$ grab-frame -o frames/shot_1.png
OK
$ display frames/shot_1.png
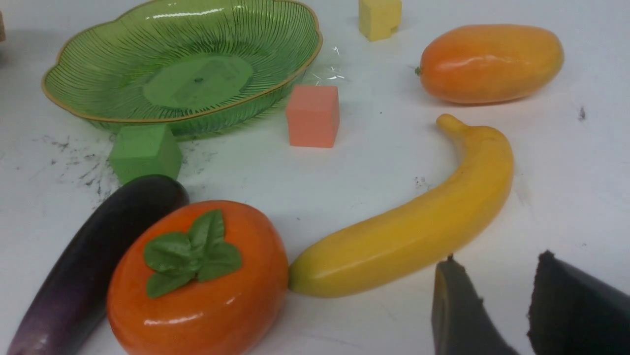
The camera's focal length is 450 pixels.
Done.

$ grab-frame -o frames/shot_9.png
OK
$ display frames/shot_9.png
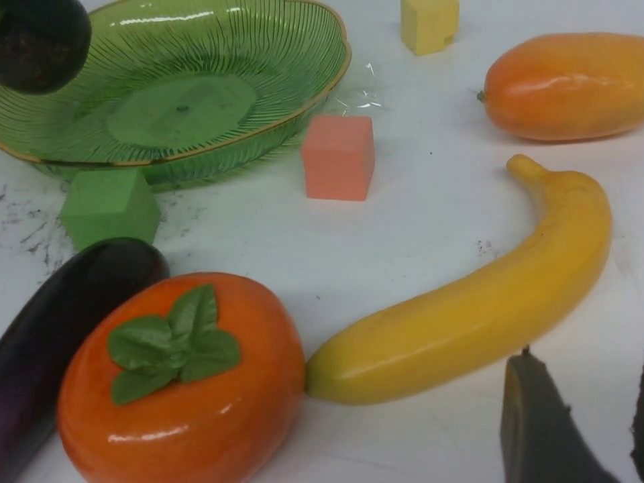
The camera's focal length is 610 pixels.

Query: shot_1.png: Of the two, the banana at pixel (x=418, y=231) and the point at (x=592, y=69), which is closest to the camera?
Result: the banana at pixel (x=418, y=231)
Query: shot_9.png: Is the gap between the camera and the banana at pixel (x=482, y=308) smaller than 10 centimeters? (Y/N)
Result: N
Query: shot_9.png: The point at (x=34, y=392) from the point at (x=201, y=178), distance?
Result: about 16.5 centimeters
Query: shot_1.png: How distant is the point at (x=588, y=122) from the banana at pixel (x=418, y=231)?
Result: about 20.7 centimeters
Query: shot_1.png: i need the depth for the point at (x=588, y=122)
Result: about 35.8 centimeters
